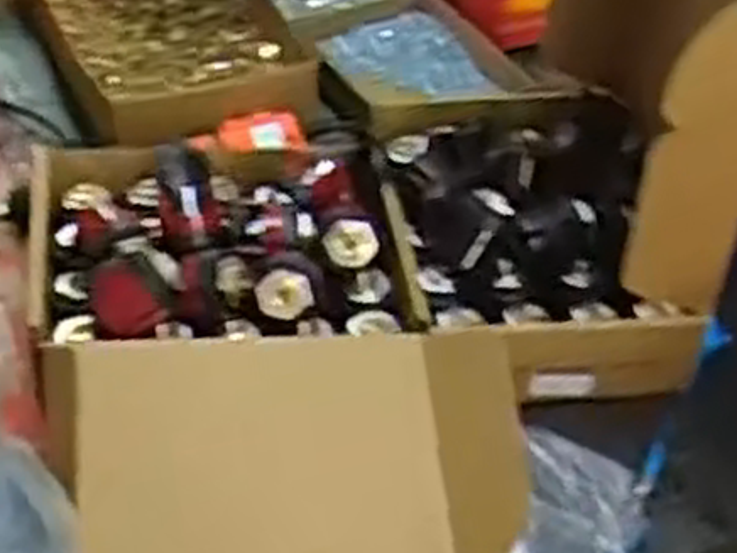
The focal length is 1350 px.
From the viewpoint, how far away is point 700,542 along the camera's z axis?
835 millimetres

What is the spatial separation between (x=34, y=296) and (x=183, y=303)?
0.313 ft

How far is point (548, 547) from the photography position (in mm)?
771

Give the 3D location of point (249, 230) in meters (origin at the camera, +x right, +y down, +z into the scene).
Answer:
(-0.080, -0.031, 0.913)

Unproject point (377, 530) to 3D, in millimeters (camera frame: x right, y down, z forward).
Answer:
(6, 149, 797)

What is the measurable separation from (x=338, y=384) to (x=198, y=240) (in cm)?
14.9

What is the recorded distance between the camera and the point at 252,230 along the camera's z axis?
35.98 inches

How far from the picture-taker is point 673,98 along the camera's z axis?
0.750 meters

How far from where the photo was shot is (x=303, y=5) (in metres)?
1.232

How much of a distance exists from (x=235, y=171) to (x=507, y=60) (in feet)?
0.950

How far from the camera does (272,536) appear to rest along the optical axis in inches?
31.42

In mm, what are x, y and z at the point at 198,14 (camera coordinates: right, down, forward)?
(-158, -244, 1268)

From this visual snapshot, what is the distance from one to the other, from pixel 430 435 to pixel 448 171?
22.3cm

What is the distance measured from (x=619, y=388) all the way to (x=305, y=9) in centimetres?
52.2

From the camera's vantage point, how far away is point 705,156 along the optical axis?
776 millimetres

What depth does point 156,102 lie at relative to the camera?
1077mm

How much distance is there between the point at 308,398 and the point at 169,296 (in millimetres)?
108

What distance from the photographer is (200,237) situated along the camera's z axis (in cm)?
91.1
